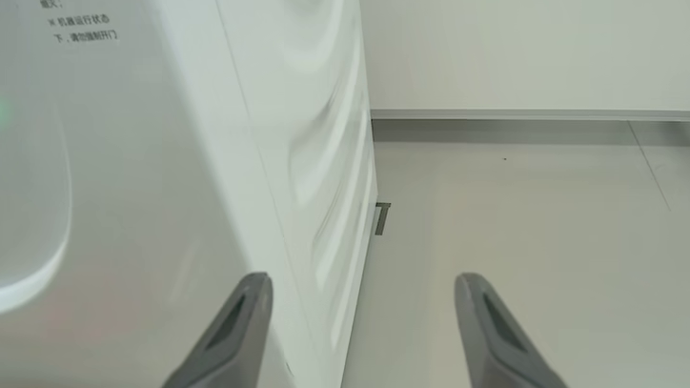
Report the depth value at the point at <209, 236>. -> 26.8 centimetres
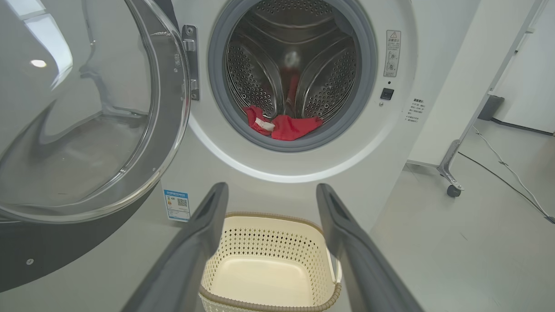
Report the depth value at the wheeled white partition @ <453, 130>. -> 106.4 centimetres
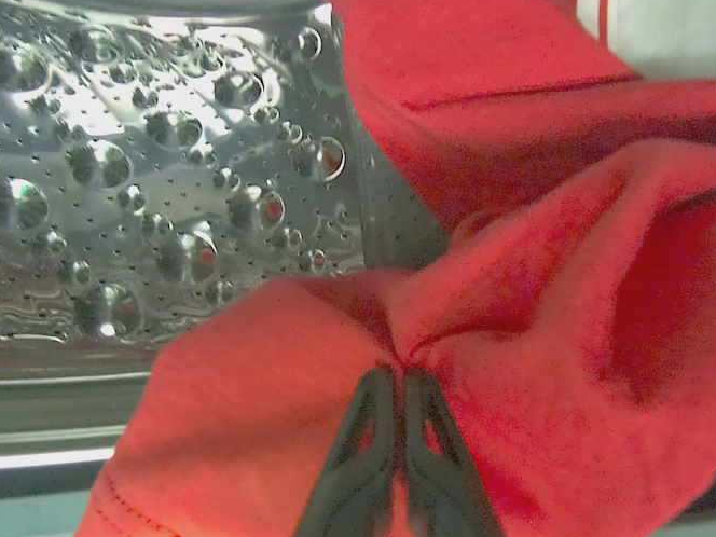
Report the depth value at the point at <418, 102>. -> 17.3 centimetres
